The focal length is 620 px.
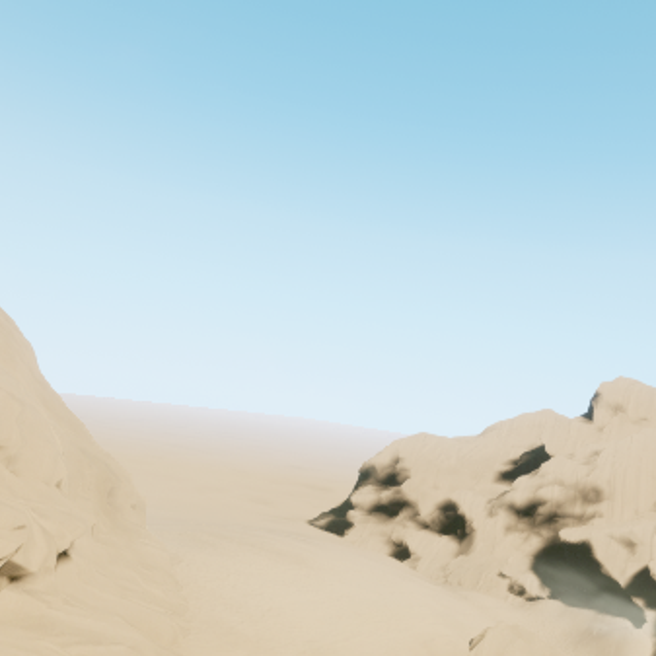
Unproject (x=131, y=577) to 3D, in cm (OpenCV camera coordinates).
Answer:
(-892, 1160, 3203)

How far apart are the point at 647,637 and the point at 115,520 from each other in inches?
1624

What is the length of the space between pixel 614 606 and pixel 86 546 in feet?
158

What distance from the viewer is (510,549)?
7034 centimetres

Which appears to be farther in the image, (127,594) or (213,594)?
(213,594)

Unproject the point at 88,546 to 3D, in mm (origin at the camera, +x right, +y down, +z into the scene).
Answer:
(-10339, 9564, 30401)

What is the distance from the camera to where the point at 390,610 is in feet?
144

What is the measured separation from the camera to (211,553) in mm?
44801

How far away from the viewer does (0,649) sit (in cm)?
2062

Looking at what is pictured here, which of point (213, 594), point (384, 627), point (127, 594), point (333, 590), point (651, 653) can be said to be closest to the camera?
point (127, 594)

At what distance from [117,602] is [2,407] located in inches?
416

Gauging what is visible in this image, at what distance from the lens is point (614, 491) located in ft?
217

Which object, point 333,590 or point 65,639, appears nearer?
point 65,639

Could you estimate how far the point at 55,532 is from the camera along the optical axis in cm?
2412

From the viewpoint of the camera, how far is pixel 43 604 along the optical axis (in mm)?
23598

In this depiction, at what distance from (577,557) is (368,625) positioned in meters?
32.2

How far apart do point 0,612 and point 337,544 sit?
209 ft

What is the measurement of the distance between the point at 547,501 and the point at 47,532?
60.1m

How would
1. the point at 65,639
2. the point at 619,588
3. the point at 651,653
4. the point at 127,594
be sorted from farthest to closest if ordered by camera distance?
the point at 619,588
the point at 651,653
the point at 127,594
the point at 65,639

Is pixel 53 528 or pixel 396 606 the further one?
pixel 396 606

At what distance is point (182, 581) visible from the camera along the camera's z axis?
38.8 meters

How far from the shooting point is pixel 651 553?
56230 mm

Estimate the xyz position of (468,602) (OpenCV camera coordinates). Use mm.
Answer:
(13485, 25171, 58841)
